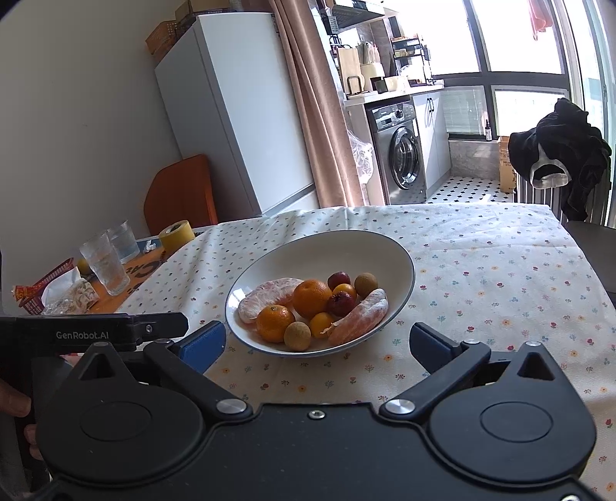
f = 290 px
Does the point at column 471, row 390 fall at a range of less than 8 cm from the camera? Write 1 for yes and 0 for no. 1
Does the point at column 442, row 291 fall at a range of less than 20 cm from the camera? Write 1 for yes and 0 for no. 0
Does the point at column 309, row 208 fall at a range of less than 100 cm from the camera? Write 1 for yes and 0 for no. 0
Does the point at column 340, row 101 fall at a range of less than 91 cm from the camera? Write 1 for yes and 0 for no. 0
